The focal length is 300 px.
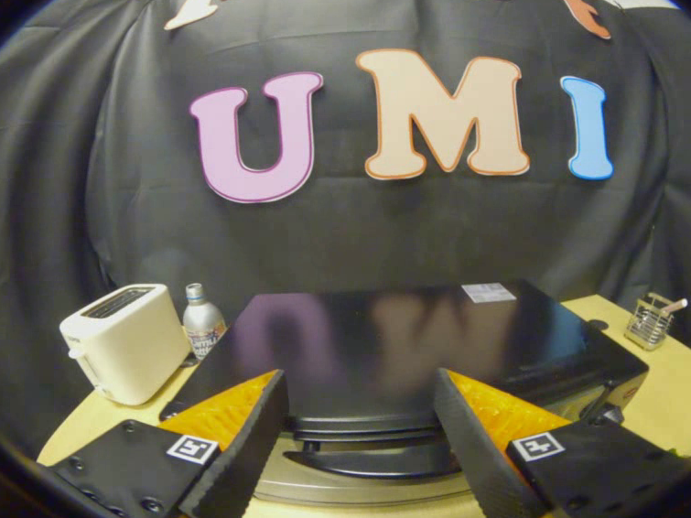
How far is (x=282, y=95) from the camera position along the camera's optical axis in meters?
0.507

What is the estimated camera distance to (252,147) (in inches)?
21.75

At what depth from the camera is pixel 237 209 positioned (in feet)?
1.940

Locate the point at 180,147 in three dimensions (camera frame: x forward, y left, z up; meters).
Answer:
(0.558, 0.376, 0.283)

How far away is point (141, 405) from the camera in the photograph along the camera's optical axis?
325mm

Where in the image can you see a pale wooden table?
(682,400)

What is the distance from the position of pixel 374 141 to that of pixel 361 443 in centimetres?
54.0

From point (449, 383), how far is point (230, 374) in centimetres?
14.0

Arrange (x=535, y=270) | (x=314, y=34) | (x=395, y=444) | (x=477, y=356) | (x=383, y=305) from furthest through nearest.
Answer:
(x=535, y=270) > (x=314, y=34) > (x=383, y=305) > (x=477, y=356) > (x=395, y=444)

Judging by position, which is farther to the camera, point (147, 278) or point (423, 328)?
point (147, 278)

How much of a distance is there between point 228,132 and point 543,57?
74.9 centimetres

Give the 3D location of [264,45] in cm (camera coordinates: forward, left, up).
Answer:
(47.6, 19.1, 53.5)

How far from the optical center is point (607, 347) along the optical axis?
15.0 centimetres

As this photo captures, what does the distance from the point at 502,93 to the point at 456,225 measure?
0.344m

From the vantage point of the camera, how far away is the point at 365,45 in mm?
460

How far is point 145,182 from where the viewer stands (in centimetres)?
58.0

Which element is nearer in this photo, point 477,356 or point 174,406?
point 174,406

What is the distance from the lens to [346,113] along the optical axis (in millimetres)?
511
